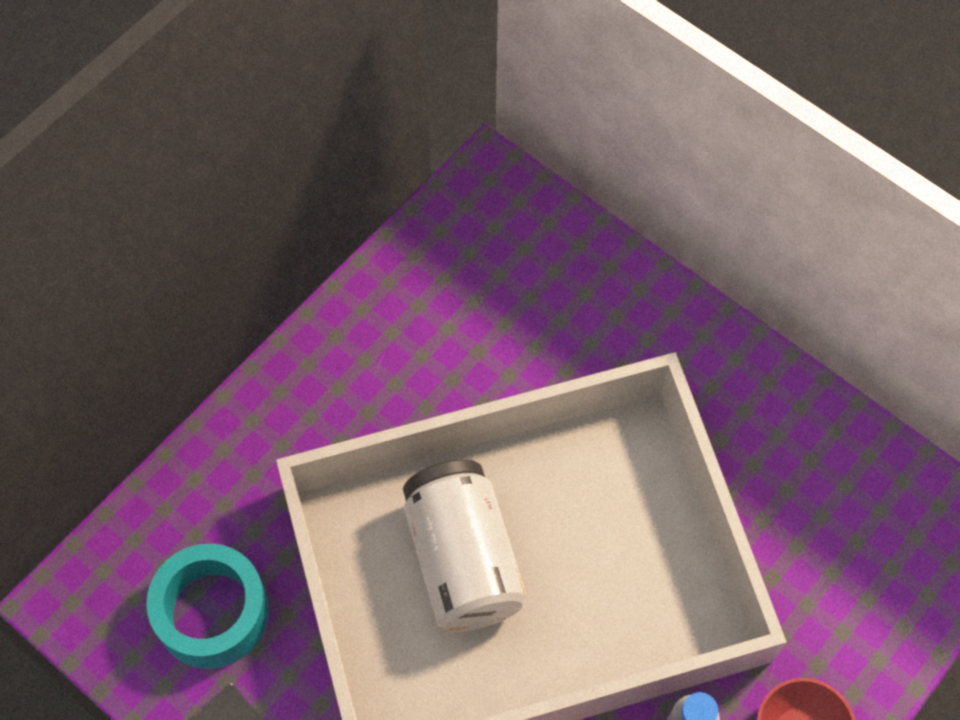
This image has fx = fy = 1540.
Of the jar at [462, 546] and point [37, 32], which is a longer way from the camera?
Point [37, 32]
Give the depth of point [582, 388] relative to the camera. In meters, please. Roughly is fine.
About 1.5 m
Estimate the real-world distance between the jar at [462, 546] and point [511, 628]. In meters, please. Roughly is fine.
About 0.1 m
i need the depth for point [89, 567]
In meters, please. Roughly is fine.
About 1.5 m
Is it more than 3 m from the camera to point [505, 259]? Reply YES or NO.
NO
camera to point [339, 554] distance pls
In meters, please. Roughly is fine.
About 1.5 m
